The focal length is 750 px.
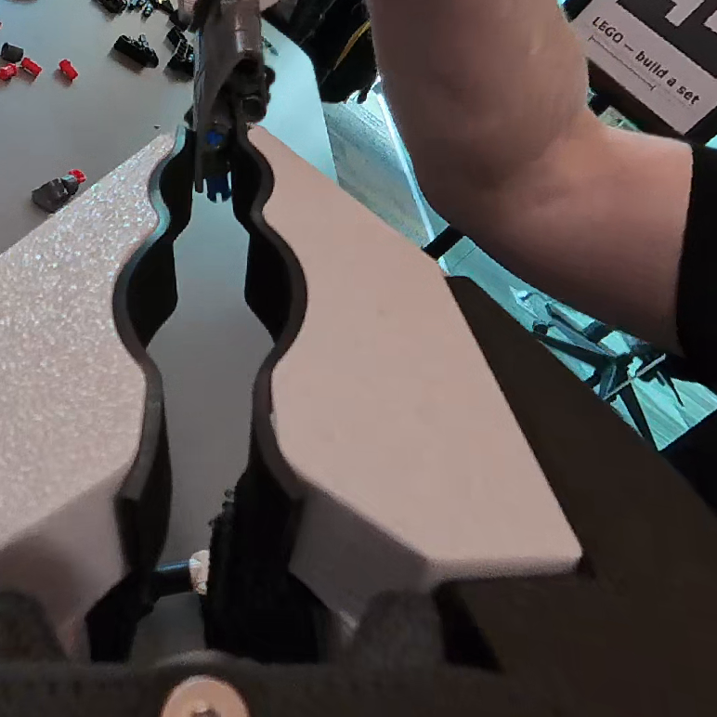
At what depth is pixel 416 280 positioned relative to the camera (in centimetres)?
9.7

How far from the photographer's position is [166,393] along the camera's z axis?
0.842 feet

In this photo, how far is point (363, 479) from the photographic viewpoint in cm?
7.5

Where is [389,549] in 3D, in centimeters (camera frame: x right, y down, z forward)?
(0.2, 1.5, 7.0)

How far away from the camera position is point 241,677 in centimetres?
5.7

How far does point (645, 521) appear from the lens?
7.7 cm

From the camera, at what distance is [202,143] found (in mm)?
129

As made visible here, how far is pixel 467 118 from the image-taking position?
37.6 cm

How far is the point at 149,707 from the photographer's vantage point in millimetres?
54

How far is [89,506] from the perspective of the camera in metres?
0.068
